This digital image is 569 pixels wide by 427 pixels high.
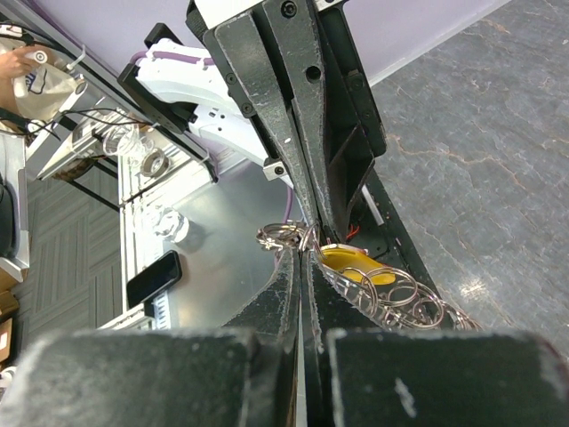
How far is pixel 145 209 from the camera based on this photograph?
970mm

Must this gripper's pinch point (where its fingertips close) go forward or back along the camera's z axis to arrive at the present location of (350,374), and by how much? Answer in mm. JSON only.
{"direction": "back", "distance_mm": 117}

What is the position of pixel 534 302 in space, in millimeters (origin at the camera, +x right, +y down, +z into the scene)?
(331, 117, 485)

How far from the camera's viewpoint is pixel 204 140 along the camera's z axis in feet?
2.870

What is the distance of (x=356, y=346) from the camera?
3.3cm

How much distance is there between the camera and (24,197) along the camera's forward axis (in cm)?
50.7

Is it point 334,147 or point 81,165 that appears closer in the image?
point 334,147

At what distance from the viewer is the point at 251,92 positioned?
18.7cm

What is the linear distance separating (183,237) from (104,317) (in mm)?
1535

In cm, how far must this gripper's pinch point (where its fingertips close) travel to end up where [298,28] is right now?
10.6

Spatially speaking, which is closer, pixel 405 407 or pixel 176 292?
pixel 405 407

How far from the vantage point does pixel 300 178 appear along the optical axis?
173 millimetres

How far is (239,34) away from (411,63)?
0.666 metres

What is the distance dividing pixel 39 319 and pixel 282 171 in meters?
2.674

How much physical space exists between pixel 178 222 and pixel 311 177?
0.715 m

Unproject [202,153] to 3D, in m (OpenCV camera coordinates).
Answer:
(-0.183, -0.135, 0.871)

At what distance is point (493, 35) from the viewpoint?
682 millimetres

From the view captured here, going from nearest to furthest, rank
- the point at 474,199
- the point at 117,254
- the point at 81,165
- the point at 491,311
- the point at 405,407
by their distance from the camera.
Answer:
the point at 405,407 → the point at 491,311 → the point at 474,199 → the point at 81,165 → the point at 117,254

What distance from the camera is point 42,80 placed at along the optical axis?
132.3 centimetres

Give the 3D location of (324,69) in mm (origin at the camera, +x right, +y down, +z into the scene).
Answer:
(19, -67, 177)

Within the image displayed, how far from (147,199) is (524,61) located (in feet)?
2.831

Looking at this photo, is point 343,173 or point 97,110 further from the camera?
point 97,110

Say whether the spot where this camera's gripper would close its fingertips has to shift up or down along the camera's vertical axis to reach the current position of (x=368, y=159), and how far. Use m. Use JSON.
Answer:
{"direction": "up", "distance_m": 0.048}

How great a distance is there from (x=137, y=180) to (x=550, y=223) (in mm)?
933

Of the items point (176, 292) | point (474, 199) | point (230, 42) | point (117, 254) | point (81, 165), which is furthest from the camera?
point (117, 254)

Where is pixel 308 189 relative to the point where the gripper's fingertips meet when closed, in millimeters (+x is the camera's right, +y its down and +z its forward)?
(5, -29, 22)

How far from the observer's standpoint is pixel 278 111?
0.596ft
